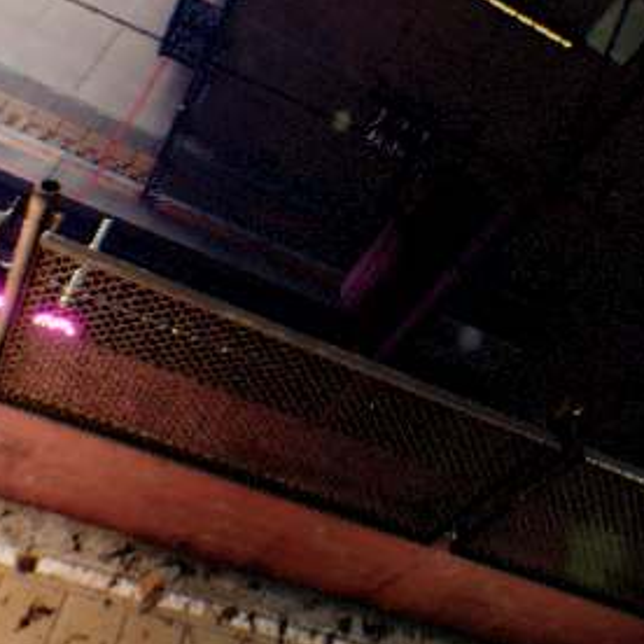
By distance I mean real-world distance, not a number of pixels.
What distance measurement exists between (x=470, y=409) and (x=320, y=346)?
73 centimetres

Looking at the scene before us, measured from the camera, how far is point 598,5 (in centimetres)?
1259

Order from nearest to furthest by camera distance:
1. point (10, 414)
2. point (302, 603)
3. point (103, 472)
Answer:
point (10, 414), point (103, 472), point (302, 603)

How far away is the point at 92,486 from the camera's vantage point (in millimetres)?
4369

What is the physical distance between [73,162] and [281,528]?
1159cm

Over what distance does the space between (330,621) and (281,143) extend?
41.0 ft

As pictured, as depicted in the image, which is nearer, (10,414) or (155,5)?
(10,414)

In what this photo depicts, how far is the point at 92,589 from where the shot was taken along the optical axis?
4.55 metres

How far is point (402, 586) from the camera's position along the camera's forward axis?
4.87 metres

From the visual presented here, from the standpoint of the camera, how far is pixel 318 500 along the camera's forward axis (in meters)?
4.13

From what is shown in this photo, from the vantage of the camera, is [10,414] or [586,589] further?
[586,589]

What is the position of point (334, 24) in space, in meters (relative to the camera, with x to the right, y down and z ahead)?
(0.27, -5.76, 13.70)

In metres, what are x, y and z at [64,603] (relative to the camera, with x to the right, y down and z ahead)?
(-1.35, 1.46, 4.46)

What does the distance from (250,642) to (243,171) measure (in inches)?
496

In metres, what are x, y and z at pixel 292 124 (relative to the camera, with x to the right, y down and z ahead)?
(-0.58, -4.28, 15.61)

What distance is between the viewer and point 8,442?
162 inches

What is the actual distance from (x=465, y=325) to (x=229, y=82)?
727cm

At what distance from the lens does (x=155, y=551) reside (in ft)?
15.6

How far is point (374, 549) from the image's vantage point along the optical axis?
4538 mm

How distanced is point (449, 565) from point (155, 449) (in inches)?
74.4

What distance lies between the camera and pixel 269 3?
13584 mm

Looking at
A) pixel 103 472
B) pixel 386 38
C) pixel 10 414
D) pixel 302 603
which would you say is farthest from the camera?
pixel 386 38
